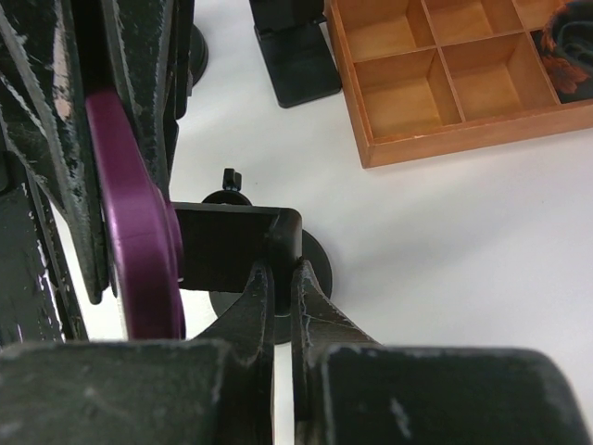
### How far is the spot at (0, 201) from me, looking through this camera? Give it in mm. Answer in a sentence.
The spot at (0, 201) lies at roughly 407mm from the camera.

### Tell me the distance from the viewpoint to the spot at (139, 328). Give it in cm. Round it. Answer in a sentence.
The camera sees the spot at (139, 328) at a depth of 7cm.

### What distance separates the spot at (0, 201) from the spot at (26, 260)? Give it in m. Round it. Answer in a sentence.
In the real scene, the spot at (0, 201) and the spot at (26, 260) are separated by 0.07m, point to point.

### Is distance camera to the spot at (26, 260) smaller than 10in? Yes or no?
no

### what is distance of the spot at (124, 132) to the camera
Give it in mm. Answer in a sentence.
Measured from the camera, the spot at (124, 132) is 81mm away.

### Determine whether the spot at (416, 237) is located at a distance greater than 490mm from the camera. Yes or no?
no

